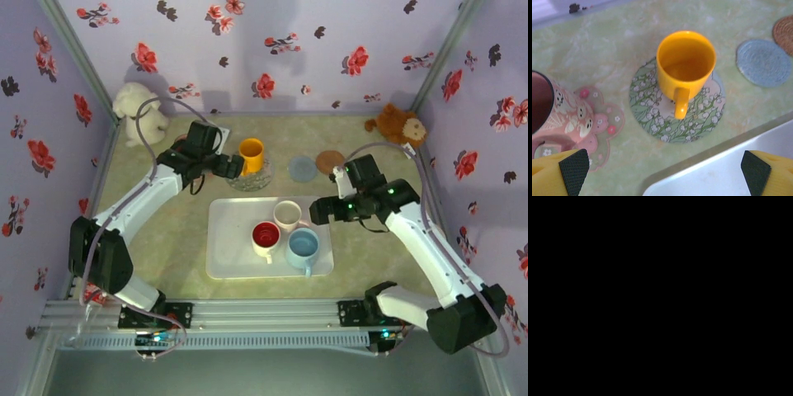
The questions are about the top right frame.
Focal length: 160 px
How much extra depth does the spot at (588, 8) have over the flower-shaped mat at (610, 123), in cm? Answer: 10.3
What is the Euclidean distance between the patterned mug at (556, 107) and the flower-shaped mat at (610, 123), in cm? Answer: 11.6
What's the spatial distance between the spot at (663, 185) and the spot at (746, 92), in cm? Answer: 22.5
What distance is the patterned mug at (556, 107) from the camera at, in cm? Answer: 18.1
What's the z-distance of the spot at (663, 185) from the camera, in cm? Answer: 25.4
